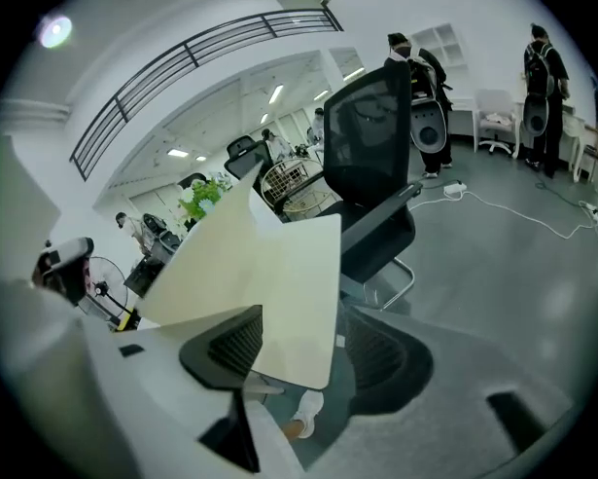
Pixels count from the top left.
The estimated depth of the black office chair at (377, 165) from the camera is 39.6 centimeters.
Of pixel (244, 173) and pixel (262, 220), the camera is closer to pixel (262, 220).
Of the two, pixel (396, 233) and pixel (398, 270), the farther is pixel (398, 270).
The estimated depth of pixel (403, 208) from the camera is 40.1 centimeters.
